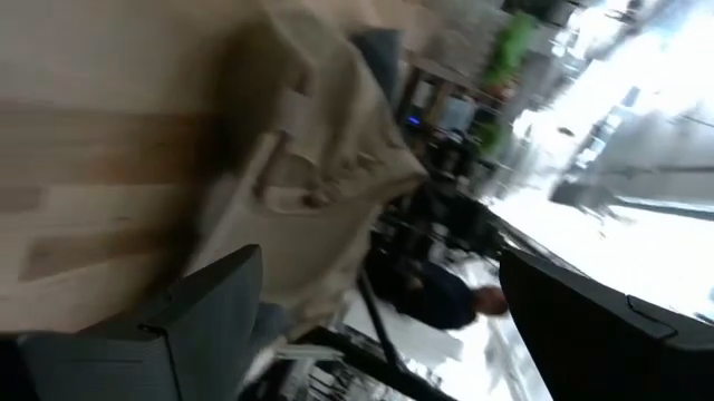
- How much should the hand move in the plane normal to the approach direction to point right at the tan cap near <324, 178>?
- Left 0.041 meters and down 0.030 meters
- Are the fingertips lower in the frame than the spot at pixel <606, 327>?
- No
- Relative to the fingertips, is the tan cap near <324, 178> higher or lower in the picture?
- Higher
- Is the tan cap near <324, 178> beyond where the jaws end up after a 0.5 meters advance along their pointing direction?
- No
